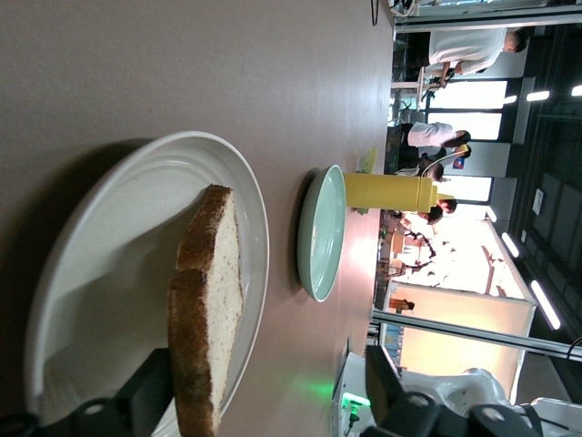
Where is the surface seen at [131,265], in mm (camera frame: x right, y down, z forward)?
(-85, 23, 184)

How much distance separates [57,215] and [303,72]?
13.74 inches

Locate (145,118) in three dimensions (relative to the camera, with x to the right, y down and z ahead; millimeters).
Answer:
(-82, -57, 193)

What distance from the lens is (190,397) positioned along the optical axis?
0.14 meters

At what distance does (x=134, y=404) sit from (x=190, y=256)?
6.1cm

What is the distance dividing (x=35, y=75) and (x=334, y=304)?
685mm

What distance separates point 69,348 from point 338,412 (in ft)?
2.76

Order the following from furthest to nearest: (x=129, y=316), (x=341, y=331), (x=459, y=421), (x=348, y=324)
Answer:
(x=348, y=324) → (x=341, y=331) → (x=129, y=316) → (x=459, y=421)

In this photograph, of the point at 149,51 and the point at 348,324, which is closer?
the point at 149,51

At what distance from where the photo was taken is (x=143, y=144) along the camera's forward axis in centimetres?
19.3

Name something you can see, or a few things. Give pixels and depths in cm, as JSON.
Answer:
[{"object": "plate", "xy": [118, 274], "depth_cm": 17.7}, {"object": "slice", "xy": [204, 309], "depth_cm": 13.6}]

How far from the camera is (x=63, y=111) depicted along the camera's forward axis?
149mm

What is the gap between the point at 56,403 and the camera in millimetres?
147

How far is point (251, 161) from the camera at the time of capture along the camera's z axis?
0.32 meters

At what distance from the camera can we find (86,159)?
0.530ft

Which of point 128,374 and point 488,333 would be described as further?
point 488,333

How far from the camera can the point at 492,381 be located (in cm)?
90.6

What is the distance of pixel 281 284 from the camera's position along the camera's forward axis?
430 millimetres
